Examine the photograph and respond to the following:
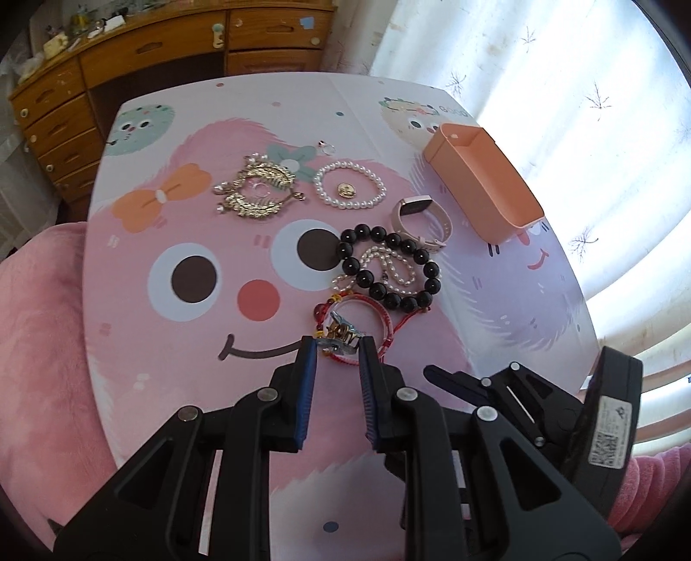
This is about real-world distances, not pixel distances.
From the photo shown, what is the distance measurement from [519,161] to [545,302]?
28.7cm

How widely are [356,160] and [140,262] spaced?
258 mm

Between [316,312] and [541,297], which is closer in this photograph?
[316,312]

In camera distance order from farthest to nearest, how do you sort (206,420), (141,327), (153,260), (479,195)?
(479,195) > (153,260) > (141,327) > (206,420)

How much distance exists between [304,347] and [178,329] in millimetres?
134

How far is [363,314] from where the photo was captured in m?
0.22

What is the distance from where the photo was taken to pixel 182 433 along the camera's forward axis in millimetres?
52

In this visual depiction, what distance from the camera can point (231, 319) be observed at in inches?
7.61

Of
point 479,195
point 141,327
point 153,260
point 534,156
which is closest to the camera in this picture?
point 141,327

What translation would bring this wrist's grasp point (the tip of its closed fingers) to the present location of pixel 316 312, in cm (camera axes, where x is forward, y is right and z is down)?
(8.0, -1.7, -0.1)

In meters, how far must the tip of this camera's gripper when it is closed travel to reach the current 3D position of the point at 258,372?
0.09

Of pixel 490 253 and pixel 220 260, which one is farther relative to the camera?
pixel 490 253

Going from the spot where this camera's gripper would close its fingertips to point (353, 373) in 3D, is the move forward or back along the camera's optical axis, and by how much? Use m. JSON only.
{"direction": "forward", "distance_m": 0.069}

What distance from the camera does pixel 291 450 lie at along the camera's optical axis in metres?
0.06

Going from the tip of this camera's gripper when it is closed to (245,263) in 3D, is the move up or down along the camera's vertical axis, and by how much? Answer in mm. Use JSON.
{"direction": "up", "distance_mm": 40}

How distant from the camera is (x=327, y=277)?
0.23m

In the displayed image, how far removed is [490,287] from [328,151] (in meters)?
0.25

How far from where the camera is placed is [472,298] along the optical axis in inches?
10.13

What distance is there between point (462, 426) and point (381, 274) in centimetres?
18.6

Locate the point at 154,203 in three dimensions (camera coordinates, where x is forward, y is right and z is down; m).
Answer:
(0.213, -0.185, -0.067)

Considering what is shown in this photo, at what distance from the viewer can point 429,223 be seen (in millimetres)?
284

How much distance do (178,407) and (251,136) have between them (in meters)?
0.29

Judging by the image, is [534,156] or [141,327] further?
[534,156]

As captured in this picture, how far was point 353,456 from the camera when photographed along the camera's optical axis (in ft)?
0.56

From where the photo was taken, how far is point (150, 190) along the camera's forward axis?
0.713 ft

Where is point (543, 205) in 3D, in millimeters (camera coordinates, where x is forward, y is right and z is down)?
(394, 400, -127)

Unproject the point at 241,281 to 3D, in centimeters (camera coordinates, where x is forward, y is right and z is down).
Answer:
(20.7, -8.0, 0.9)
